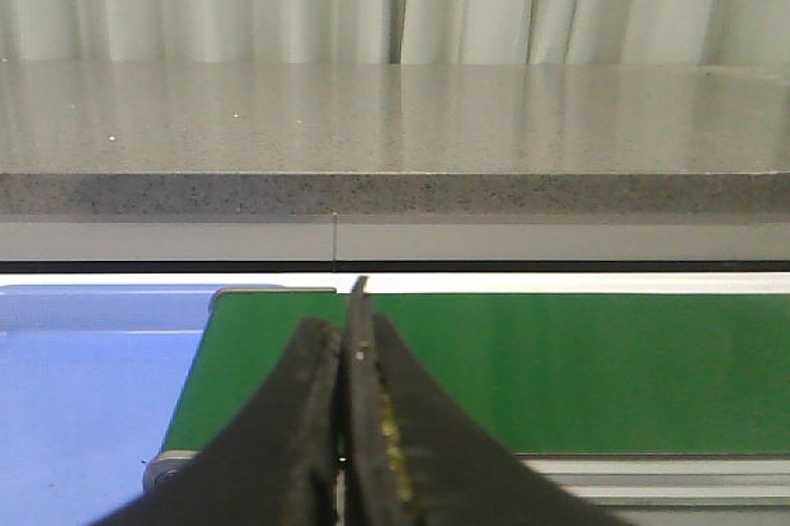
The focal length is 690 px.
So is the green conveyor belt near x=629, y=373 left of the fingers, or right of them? right
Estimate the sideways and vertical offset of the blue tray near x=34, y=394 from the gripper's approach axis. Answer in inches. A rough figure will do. left 7 in, then down 8 in
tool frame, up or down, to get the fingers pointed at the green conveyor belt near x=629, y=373 down
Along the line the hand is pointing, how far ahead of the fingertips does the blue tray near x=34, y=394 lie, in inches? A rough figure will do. 11 in
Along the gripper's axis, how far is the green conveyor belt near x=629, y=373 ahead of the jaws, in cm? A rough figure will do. 21 cm
